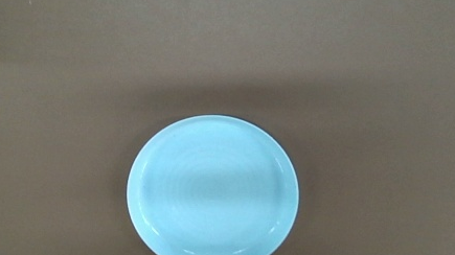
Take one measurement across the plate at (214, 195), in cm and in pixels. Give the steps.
Real size ≈ 18.7 cm
Edges: (127, 194), (298, 194)
Size in pixels = 298 - 127 = 171 px
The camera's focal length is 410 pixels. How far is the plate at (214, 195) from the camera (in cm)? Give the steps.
Depth = focal length × real size / size in pixels = 410 × 18.7 / 171 = 44.8 cm
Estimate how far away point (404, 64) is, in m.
0.40
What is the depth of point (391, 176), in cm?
43.7
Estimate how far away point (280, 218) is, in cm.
45.0
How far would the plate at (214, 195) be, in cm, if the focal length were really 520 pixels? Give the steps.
Depth = focal length × real size / size in pixels = 520 × 18.7 / 171 = 56.9 cm
